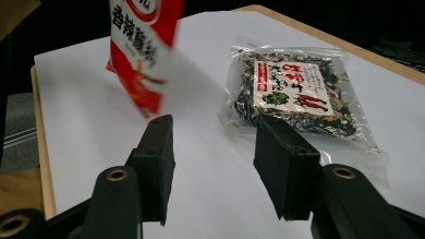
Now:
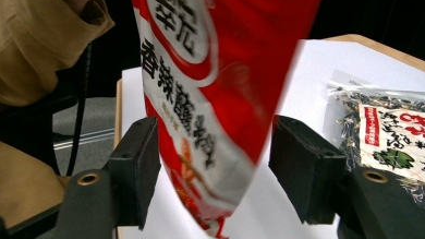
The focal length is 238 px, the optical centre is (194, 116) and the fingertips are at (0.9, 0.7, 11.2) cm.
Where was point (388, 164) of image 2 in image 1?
[272, 103]
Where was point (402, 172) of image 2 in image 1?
[281, 107]
